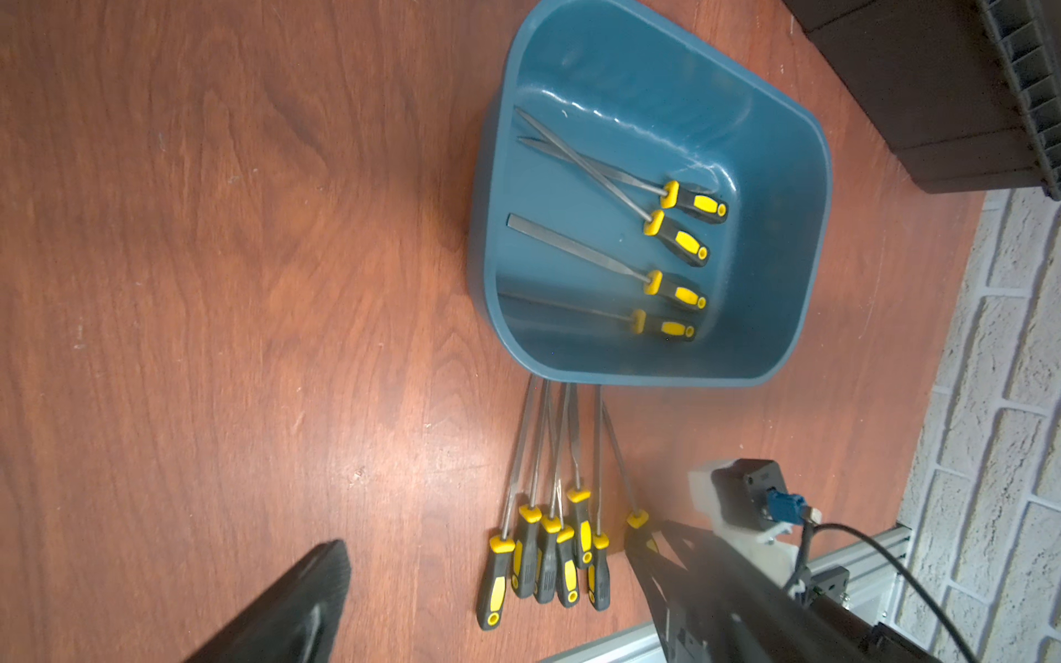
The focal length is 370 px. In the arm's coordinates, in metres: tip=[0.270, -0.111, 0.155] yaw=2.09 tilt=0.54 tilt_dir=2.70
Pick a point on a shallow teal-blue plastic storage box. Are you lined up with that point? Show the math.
Shallow teal-blue plastic storage box: pixel (650, 102)
Spot straight below the gripper: (417, 387)
Offset right in the image ≈ 0.145 m
Offset up in the image ≈ 0.161 m
Image right, in the arm's axes = (cos(yaw), sin(yaw)) = (cos(2.09), sin(2.09)) = (-0.496, 0.868)
Image up, in the arm's axes = (-sin(yaw), cos(yaw)) = (-0.868, -0.496)
Move = offset right × image right + offset up × image up = 0.145 × (-0.496, 0.868) + 0.161 × (-0.868, -0.496) = (-0.212, 0.046) m
Goal = tip + move = (0.270, -0.111) + (-0.212, 0.046) = (0.058, -0.065) m
Distance to move = √((-0.212)² + 0.046²) = 0.217 m
Lined up (within 0.02 m)? 0.217 ≥ 0.02, so no
